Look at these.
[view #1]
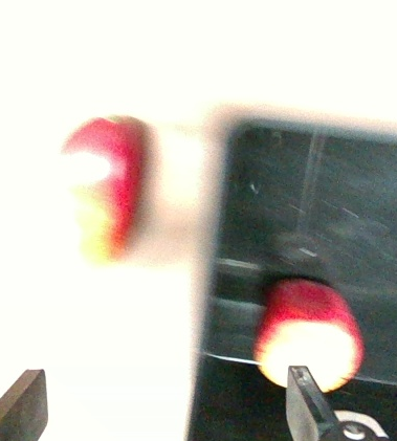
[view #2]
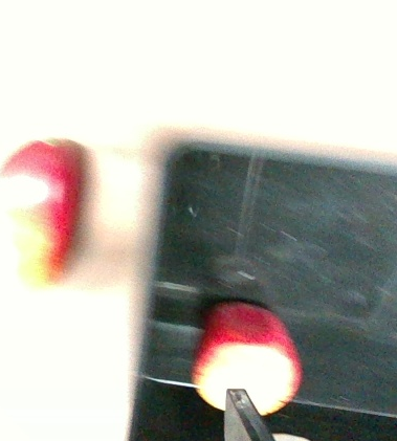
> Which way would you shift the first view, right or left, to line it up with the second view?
Left
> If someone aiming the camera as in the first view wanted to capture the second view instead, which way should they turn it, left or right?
Right
